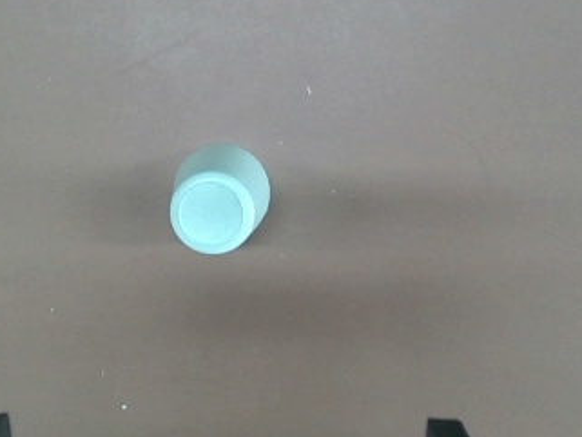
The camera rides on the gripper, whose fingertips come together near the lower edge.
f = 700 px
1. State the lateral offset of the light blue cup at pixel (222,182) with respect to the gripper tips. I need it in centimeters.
left by 2.0 centimeters
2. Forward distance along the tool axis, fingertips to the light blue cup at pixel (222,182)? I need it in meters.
0.301 meters
